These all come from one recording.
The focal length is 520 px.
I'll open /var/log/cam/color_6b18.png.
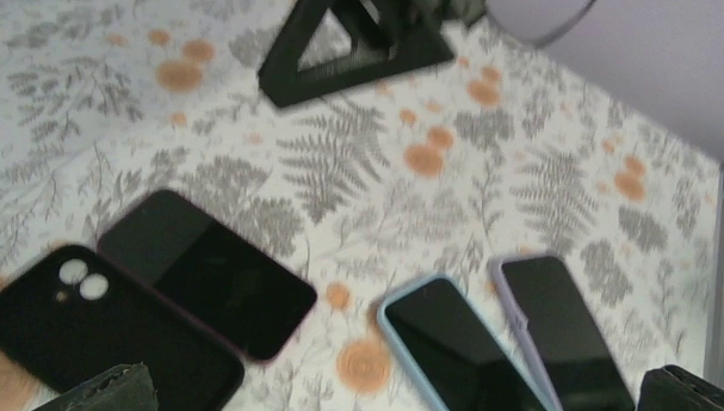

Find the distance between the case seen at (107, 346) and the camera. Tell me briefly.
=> Looks like 0.325 meters.
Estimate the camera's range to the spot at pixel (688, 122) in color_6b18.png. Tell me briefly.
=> The spot at pixel (688, 122) in color_6b18.png sits about 0.695 meters away.
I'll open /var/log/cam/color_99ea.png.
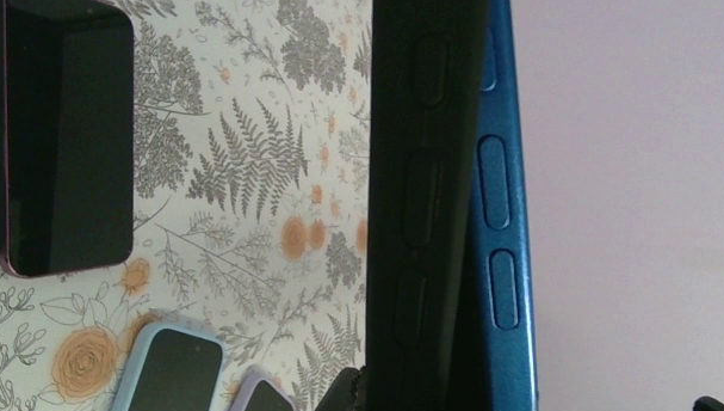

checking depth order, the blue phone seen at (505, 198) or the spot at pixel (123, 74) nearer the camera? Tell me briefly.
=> Looks like the blue phone seen at (505, 198).
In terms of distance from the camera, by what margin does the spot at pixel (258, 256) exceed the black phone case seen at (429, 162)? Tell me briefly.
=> Estimated 0.375 meters.
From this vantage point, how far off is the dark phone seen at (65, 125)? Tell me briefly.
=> Close to 0.276 meters.
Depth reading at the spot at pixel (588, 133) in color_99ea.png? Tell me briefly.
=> 0.695 meters or so.
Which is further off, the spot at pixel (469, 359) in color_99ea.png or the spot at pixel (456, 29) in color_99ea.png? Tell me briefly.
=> The spot at pixel (469, 359) in color_99ea.png.
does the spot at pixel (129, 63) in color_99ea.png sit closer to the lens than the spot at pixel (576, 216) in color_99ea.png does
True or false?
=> true
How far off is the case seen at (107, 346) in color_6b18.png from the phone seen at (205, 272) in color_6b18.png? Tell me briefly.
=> It's about 0.075 meters.
